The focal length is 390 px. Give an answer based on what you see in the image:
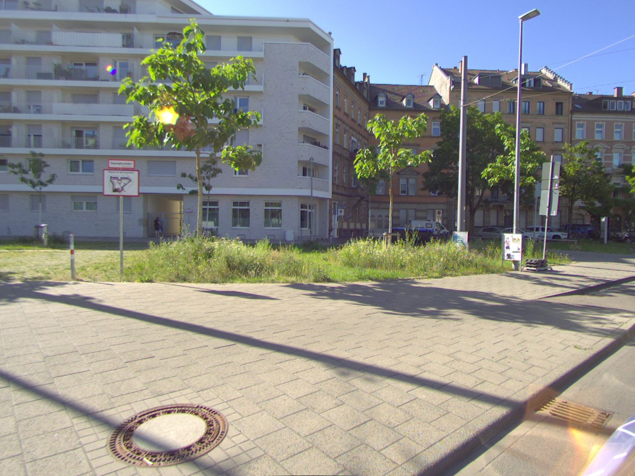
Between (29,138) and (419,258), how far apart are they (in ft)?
115

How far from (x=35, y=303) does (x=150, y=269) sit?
11.7 ft

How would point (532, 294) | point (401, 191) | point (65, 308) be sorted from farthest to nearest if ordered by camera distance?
point (401, 191) > point (532, 294) > point (65, 308)

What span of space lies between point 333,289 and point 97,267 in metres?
6.73

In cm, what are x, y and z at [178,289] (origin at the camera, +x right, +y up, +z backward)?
(-267, -95, -754)

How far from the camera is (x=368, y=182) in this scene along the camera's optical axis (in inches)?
949

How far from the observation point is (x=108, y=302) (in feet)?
20.9

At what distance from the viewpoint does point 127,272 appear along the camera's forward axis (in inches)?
371

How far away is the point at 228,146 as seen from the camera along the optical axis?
12.1 m

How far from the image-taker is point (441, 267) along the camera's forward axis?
11.6 meters

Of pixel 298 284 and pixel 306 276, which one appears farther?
pixel 306 276

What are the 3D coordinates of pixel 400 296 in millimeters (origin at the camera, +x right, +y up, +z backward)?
(1602, -1102, -7680)

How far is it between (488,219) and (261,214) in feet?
103

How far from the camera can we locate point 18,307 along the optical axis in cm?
579

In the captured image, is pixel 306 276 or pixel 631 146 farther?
pixel 631 146

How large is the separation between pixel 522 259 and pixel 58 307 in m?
15.1

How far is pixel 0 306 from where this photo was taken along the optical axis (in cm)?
587

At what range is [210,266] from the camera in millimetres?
9888

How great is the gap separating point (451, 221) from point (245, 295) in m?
46.9

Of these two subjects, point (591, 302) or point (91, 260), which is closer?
point (591, 302)

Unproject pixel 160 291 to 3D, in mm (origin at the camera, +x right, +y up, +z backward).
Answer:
(-2911, -955, -7289)

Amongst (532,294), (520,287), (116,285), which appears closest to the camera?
(116,285)

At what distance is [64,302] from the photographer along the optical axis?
6269 mm
